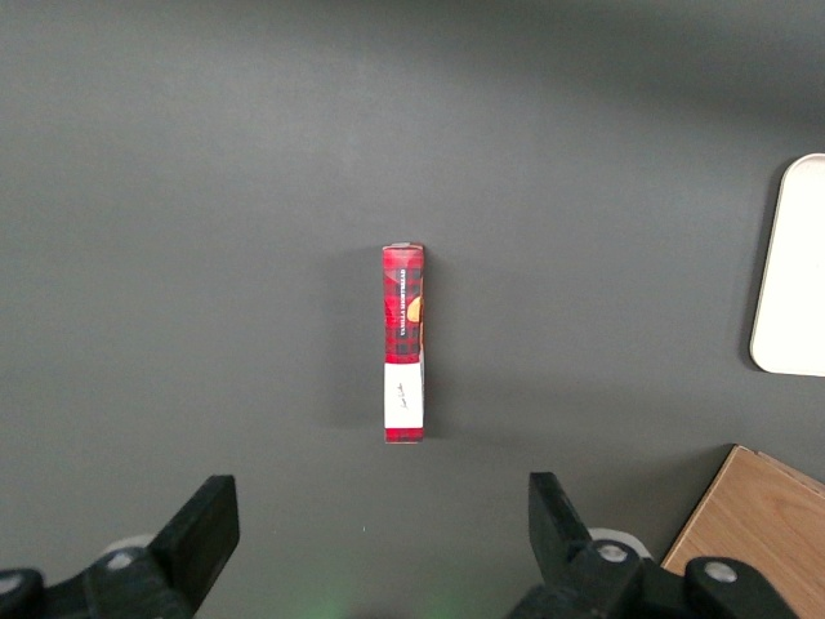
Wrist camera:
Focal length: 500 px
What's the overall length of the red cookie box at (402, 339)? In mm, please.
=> 214
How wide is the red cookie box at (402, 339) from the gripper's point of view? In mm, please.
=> 40
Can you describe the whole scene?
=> A narrow red plaid package with a white panel lies on a plain grey surface, between and ahead of two black gripper fingers. Part of a white object with rounded corners shows at the right edge, and a light brown wooden object sits in the lower right corner.
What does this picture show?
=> It shows a gripper's view of a slim red and white package on a grey surface, with a white object and a wooden object partly visible on the right.
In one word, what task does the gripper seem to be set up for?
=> Grasping
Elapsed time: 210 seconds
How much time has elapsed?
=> 210 seconds
